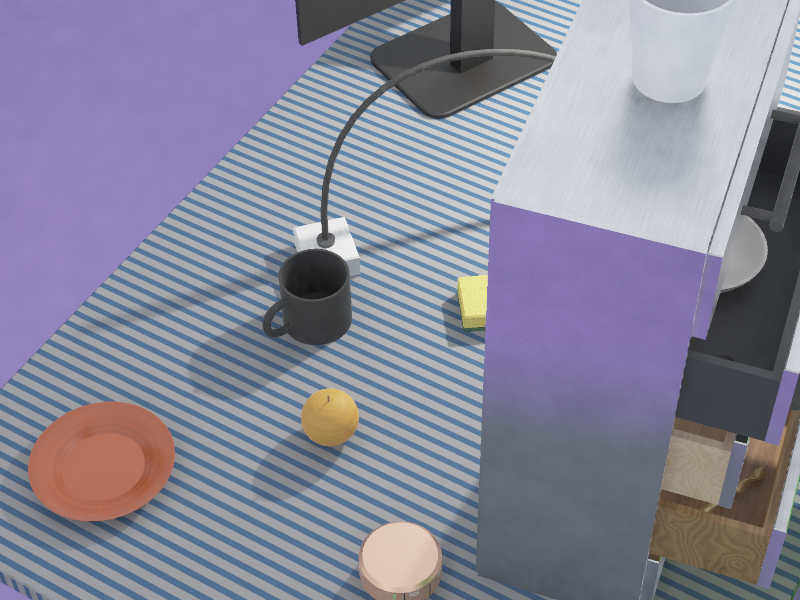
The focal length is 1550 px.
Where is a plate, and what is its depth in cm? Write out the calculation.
Pixel: (101, 461)
Endpoints: (29, 461), (173, 461)
Span in pixels = 173 − 29 = 144 px
Actual span ≈ 15.7 cm
Depth = focal length × actual span ÷ span in pixels = 1550 × 15.7 ÷ 144 = 169.0 cm
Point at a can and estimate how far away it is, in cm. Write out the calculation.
Pixel: (400, 562)
Endpoints: (359, 560), (441, 560)
Span in pixels = 441 − 359 = 82 px
Actual span ≈ 8.3 cm
Depth = focal length × actual span ÷ span in pixels = 1550 × 8.3 ÷ 82 = 156.9 cm
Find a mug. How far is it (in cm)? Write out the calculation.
Pixel: (312, 282)
Endpoints: (303, 342), (321, 249)
Span in pixels = √((321 − 303)² + (342 − 249)²) = 95 px
Actual span ≈ 11.0 cm
Depth = focal length × actual span ÷ span in pixels = 1550 × 11.0 ÷ 95 = 179.5 cm
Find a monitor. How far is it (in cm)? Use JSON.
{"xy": [438, 40], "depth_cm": 215.8}
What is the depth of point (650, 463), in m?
1.364
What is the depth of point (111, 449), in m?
1.711
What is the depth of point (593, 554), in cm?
149.9
